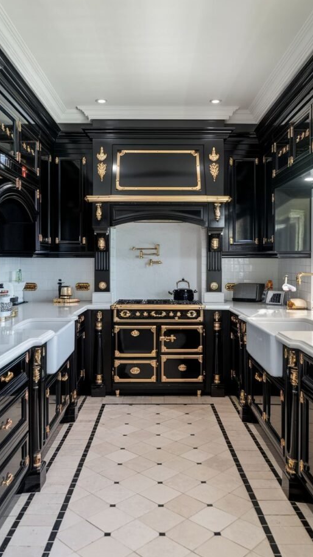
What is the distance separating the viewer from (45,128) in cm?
412

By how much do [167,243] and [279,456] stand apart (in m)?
2.76

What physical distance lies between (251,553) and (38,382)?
1.40m

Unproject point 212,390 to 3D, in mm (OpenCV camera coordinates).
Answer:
(555, 1101, 4323)

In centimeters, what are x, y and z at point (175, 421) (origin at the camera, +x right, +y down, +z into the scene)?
(15, 119, 363)

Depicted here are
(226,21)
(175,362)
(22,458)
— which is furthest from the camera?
(175,362)

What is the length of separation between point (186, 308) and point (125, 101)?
2027 mm

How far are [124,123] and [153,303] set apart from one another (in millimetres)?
1797

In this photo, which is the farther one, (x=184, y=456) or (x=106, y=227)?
(x=106, y=227)

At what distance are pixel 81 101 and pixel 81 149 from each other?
0.53 meters

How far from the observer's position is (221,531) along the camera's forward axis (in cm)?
210

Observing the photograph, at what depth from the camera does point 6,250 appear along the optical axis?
12.9ft

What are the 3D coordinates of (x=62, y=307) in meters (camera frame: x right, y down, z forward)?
(-0.87, 0.28, 4.10)

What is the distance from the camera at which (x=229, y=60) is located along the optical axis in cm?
328

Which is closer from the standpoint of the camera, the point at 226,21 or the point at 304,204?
the point at 226,21

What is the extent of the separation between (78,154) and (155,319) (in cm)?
186

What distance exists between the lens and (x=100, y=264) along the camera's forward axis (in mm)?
4497

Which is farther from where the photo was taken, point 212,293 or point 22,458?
point 212,293

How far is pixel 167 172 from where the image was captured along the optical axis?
433 cm

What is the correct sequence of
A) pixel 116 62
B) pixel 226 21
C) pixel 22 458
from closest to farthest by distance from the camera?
1. pixel 22 458
2. pixel 226 21
3. pixel 116 62

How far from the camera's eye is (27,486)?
2.49 m

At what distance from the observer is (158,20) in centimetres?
276

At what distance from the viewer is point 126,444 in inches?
124
